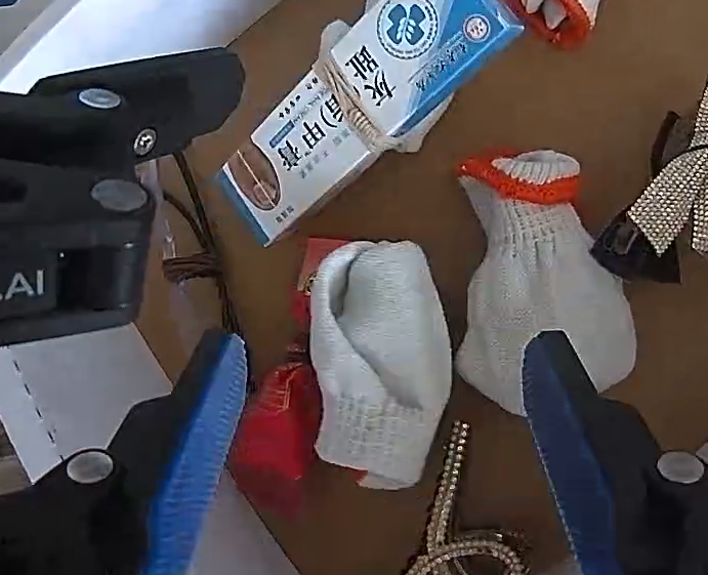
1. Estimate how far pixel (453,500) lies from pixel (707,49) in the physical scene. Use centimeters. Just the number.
24.4
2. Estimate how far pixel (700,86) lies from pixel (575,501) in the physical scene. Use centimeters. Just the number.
24.9
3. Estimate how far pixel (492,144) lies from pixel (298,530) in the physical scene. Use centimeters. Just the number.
20.6
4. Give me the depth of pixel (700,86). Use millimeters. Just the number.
257
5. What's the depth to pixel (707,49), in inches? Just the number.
10.1
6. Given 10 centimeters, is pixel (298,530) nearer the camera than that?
no
